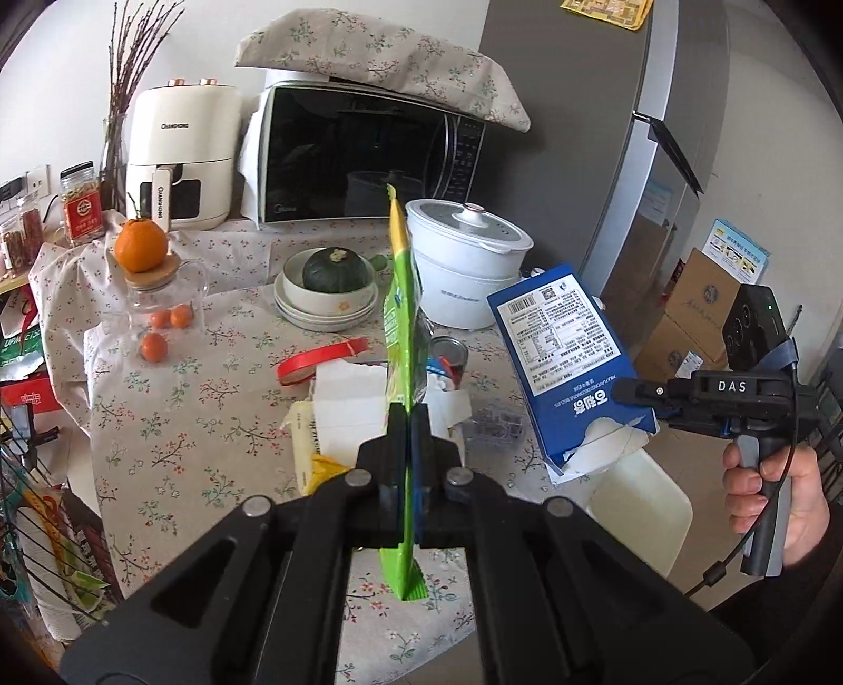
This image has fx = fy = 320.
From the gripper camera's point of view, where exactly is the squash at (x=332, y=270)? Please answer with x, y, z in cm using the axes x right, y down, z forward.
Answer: (-11.1, -9.0, 46.0)
